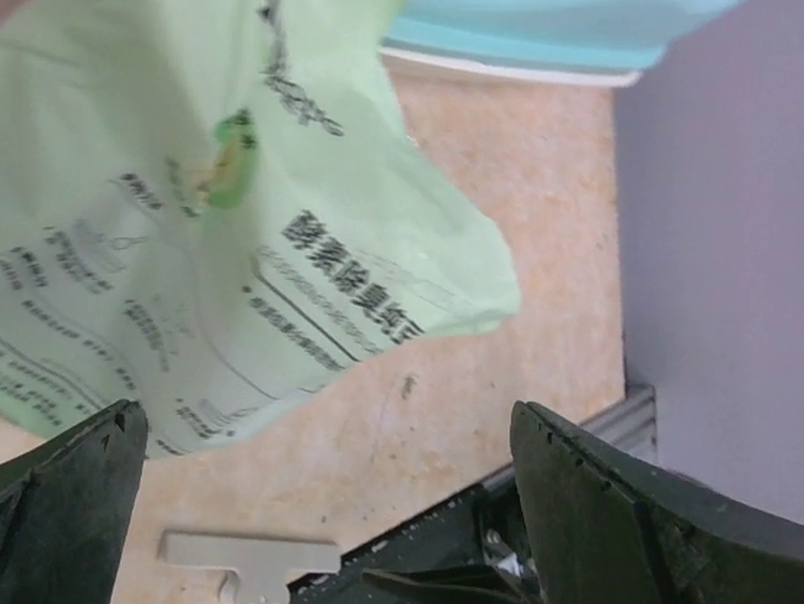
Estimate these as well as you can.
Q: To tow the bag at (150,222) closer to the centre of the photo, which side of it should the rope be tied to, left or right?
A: right
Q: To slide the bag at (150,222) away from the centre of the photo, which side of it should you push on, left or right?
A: right
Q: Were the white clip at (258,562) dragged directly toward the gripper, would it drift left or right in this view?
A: right
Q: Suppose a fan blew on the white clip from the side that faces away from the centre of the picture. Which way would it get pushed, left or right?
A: right
